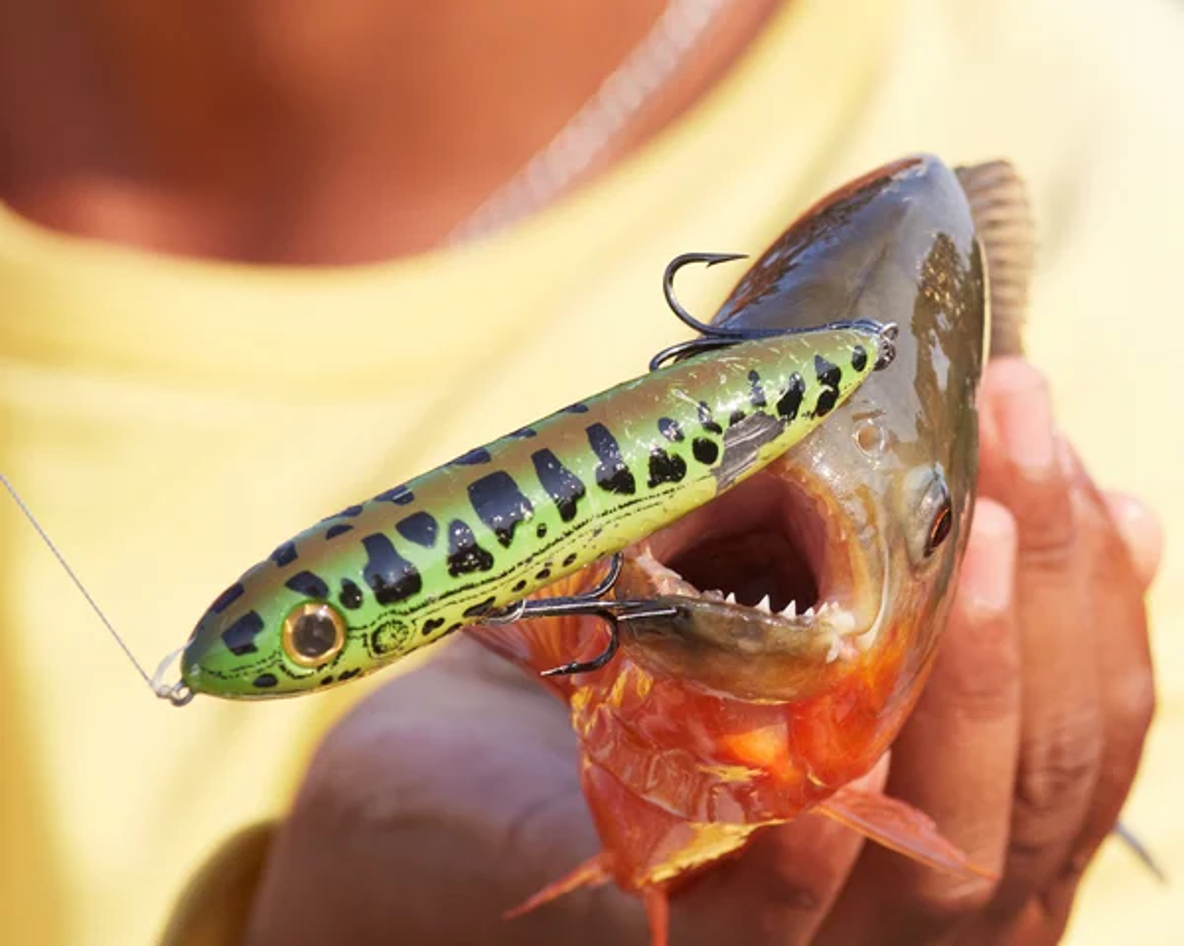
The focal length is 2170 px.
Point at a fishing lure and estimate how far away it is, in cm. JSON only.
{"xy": [525, 510], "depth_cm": 30.6}
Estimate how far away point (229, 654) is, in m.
0.293
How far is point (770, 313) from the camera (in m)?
0.351
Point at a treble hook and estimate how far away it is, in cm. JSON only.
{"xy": [742, 334], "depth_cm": 34.2}
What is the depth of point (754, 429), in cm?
32.0
